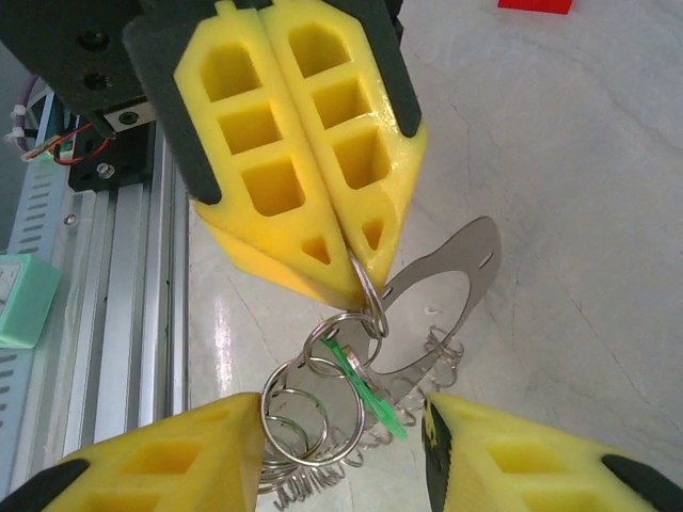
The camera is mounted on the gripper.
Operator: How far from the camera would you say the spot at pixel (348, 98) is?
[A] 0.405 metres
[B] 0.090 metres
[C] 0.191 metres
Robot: [B]
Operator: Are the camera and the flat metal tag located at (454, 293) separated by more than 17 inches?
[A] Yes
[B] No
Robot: [B]
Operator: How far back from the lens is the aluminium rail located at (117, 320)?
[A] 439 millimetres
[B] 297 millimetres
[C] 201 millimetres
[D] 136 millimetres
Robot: [B]
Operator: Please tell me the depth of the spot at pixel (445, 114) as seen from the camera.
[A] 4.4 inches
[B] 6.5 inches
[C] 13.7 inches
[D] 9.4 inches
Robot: [C]
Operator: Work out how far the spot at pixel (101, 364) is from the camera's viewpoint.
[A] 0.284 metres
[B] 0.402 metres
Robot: [A]
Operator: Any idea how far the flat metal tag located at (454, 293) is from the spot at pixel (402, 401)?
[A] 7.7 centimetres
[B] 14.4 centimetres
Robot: [A]
